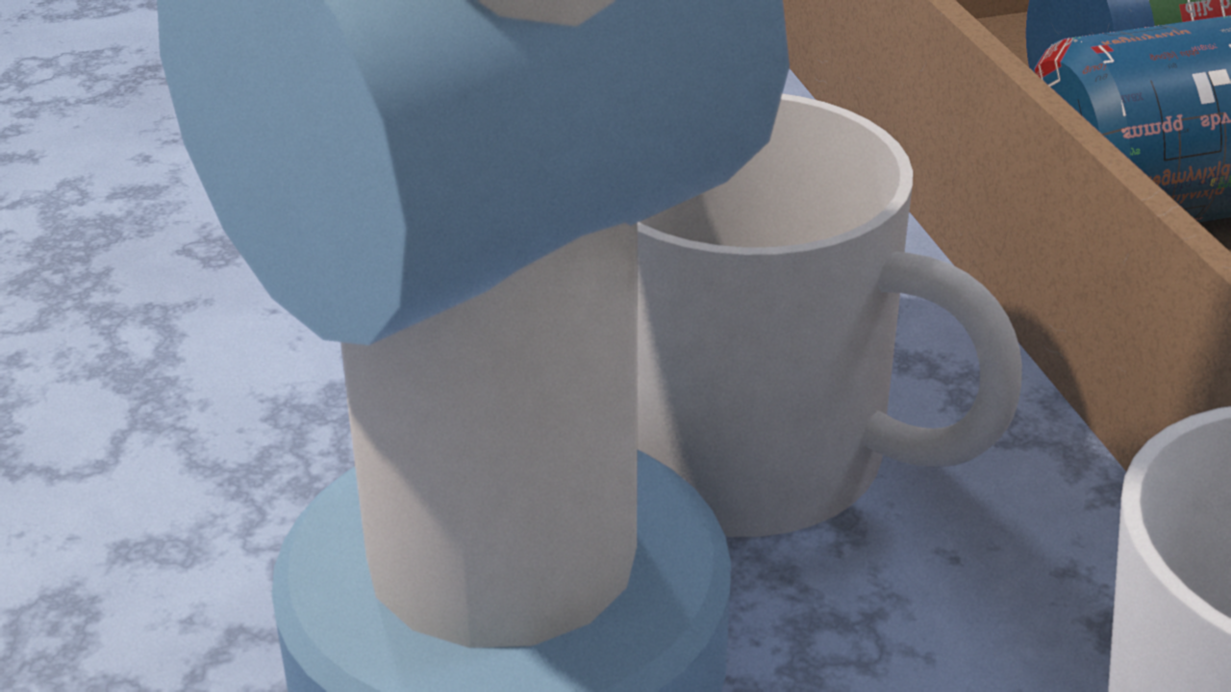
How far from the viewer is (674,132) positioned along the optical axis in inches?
11.83

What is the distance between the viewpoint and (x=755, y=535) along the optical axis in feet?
1.443

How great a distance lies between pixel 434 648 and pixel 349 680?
0.019 meters

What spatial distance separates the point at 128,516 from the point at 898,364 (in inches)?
8.70

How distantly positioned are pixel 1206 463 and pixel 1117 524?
4.79 inches

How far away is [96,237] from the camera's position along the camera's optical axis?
561 mm

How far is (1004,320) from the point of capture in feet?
1.317

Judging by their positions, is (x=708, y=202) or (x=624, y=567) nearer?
(x=624, y=567)

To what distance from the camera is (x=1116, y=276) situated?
0.448m

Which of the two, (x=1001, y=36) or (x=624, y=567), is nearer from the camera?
(x=624, y=567)

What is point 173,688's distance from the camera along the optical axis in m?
0.398

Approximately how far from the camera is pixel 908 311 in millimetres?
523

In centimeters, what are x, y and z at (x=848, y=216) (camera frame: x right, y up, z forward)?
(6.3, 3.5, 45.8)

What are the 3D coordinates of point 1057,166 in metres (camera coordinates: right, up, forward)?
(0.121, 0.049, 0.469)

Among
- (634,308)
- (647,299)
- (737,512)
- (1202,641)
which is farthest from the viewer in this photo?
(737,512)

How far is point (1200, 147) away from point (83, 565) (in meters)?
0.342

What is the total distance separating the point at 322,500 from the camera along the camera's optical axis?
1.309 feet
